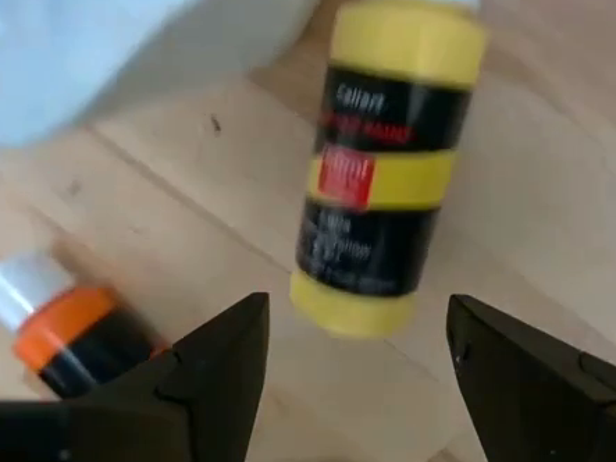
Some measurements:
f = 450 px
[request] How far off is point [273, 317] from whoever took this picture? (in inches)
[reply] 6.2 inches.
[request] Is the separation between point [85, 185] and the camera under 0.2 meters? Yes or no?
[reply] Yes.
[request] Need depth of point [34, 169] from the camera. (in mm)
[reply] 168 millimeters.
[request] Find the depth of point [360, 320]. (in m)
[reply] 0.112 meters.
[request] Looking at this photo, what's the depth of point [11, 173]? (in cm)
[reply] 17.2 centimeters.
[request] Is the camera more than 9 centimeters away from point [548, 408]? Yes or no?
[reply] No.
